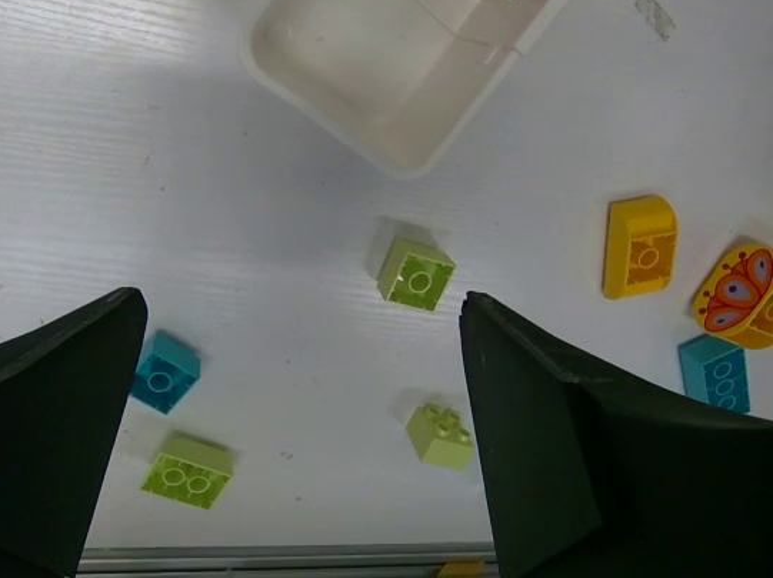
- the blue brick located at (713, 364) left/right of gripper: Right
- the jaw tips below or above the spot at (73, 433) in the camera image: Above
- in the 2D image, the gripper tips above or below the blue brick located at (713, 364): Above
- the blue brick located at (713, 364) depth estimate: 37.1 cm
